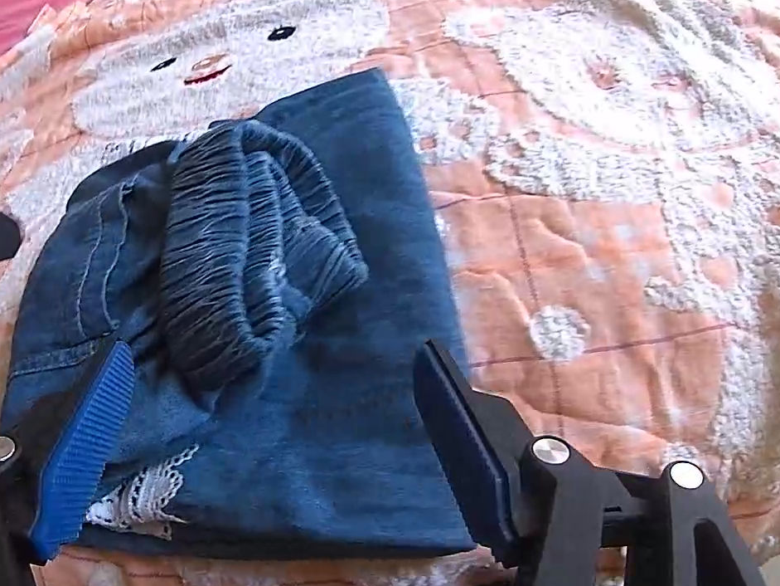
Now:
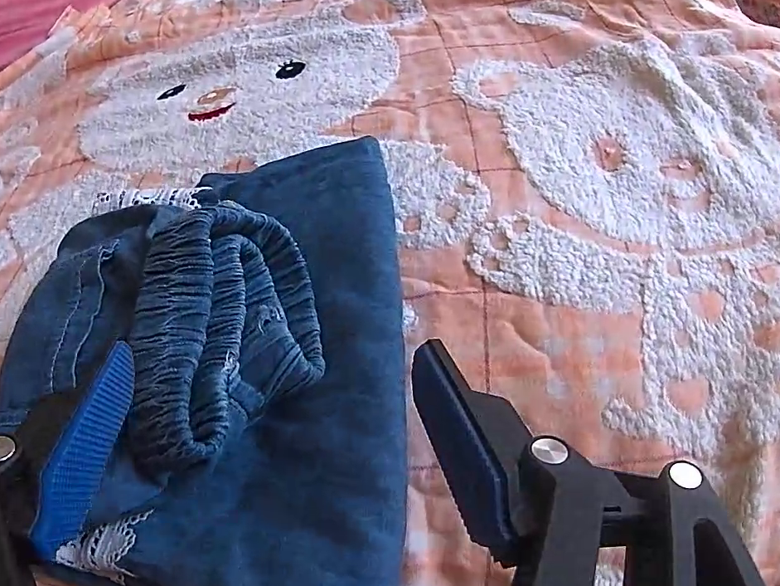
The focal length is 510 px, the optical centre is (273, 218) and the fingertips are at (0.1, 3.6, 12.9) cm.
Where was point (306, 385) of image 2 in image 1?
[352, 287]
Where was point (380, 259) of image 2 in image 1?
[406, 169]
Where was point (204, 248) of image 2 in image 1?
[236, 155]
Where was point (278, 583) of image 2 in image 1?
[352, 501]
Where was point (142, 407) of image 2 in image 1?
[188, 312]
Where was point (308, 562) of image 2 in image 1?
[382, 473]
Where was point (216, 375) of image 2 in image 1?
[265, 274]
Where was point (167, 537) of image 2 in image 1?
[218, 474]
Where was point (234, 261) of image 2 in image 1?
[265, 173]
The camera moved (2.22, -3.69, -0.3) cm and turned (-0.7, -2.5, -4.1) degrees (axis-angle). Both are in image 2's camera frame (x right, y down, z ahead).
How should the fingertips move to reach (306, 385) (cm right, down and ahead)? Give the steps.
Same point in image 1: (352, 287)
Lens distortion: small
With the camera's turn undone = (352, 287) rotated by (0.7, 2.5, 4.1) degrees = (370, 287)
Shift in y = 287 − 385 = -98 px
Pixels from centre = 287 − 218 = 69 px
Depth = (focal length × move down − pixels from centre × move ahead) ÷ shift = (510 × (-3.69) − 69 × (-0.3)) ÷ (-98) = (-1881.9 − (-20.7)) ÷ (-98) = -1861.2 ÷ (-98) = 19.0 cm
Right of the camera ≈ 1.3 cm
Down from the camera ≈ 6.4 cm
From the fingertips = (right, down, depth) − fingertips = (1.3, 6.4, 19.0) − (0.1, 3.6, 12.9) = (1.2, 2.8, 6.1) cm
Would closing now pinch that exact spot? no
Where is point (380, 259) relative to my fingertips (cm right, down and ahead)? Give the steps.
Same point in image 1: (406, 169)
Lens distortion: small
With the camera's turn undone = (406, 169) rotated by (0.7, 2.5, 4.1) degrees = (434, 173)
Shift in y = 173 − 259 = -86 px
Pixels from centre = 173 − 218 = -45 px
Depth = (focal length × move down − pixels from centre × move ahead) ÷ shift = (510 × (-3.69) − (-45) × (-0.3)) ÷ (-86) = (-1881.9 − 13.5) ÷ (-86) = -1895.4 ÷ (-86) = 22.0 cm
Right of the camera = (x − centre x) × depth ÷ focal length = (380 − 273) × 22.0 ÷ 510 = 4.6 cm
Down from the camera = (y − centre y) × depth ÷ focal length = (259 − 218) × 22.0 ÷ 510 = 1.8 cm
From the fingertips = (right, down, depth) − fingertips = (4.6, 1.8, 22.0) − (0.1, 3.6, 12.9) = (4.5, -1.8, 9.1) cm
Would closing now pinch that exact spot? no
